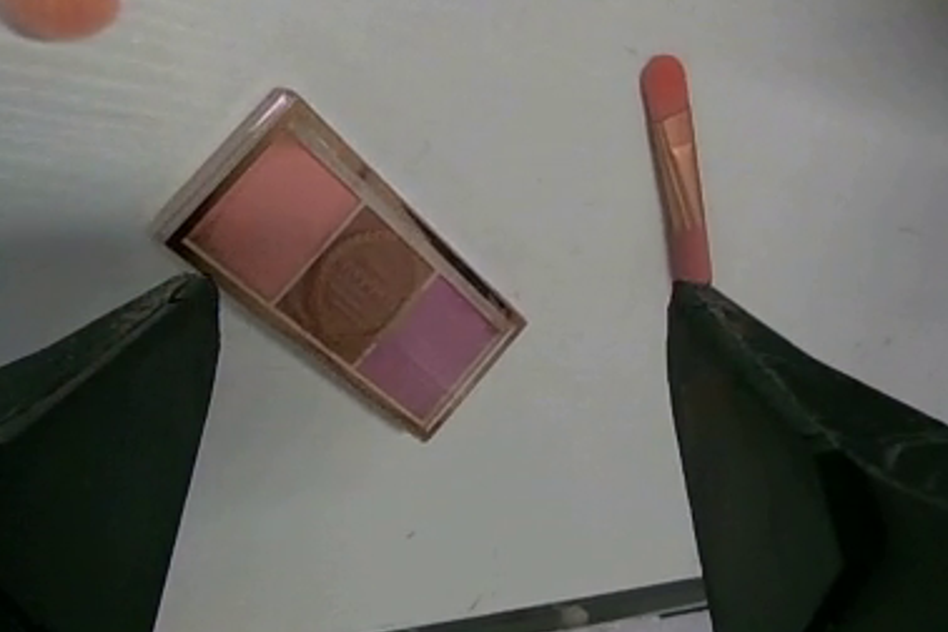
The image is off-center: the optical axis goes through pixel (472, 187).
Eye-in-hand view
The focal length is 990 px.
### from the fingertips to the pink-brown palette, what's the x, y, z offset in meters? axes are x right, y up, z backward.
(-0.038, 0.007, -0.093)

